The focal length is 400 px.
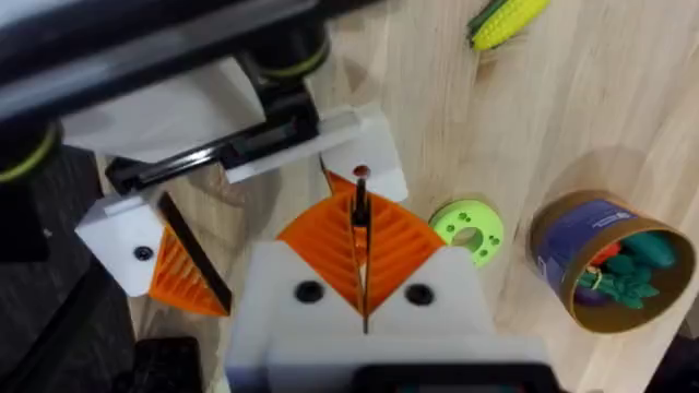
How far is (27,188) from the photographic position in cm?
124.0

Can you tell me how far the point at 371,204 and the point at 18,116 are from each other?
0.449ft

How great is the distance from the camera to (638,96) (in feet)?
1.403

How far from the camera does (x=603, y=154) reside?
0.453 metres

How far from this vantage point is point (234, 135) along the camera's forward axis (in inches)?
7.18

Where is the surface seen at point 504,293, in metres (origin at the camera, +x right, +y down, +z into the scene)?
(0.196, 0.135, 0.524)

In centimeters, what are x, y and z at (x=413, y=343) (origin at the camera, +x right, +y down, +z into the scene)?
(1.7, 4.3, 11.3)

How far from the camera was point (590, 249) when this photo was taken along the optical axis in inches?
15.38

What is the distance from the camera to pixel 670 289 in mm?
433

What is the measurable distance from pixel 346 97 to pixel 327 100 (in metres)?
0.019

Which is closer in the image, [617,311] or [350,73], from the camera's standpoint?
[350,73]

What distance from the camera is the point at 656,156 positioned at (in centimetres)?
46.5

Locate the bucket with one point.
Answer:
[606, 257]

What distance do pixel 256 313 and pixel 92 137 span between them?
77mm

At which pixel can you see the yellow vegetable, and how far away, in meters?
(508, 22), 0.344 meters

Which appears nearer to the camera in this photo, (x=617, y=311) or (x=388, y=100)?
(x=388, y=100)

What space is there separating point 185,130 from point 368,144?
0.093m

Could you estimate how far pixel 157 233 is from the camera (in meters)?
0.217

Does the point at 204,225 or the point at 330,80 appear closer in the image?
the point at 330,80
